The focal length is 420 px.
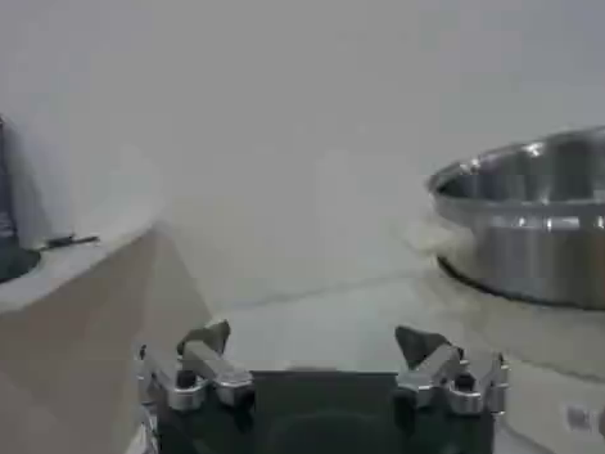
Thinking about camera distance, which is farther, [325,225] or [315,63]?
[325,225]

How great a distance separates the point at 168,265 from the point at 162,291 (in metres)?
0.06

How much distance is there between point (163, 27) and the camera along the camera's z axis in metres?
0.71

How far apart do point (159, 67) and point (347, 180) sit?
15.02 inches

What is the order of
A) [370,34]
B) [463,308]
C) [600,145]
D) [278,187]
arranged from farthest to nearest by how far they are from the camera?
[278,187] > [370,34] > [600,145] > [463,308]

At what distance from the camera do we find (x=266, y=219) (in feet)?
2.52

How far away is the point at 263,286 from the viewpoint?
0.80m

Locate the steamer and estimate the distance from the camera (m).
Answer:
[578,214], 0.260 m

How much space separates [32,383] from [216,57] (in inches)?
32.21

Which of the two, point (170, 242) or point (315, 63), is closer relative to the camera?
point (315, 63)

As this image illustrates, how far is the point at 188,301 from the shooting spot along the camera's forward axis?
0.83 meters

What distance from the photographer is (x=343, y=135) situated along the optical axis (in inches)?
28.15

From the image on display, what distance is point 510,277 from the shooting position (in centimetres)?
30.9

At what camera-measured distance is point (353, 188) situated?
73.3 cm

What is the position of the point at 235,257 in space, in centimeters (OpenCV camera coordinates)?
(-12.5, 5.8, 79.2)

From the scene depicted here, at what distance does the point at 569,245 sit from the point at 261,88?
0.56m

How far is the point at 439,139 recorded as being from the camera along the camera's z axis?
69.5 cm

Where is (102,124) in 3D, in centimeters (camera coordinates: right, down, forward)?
(-36.9, -18.9, 76.8)
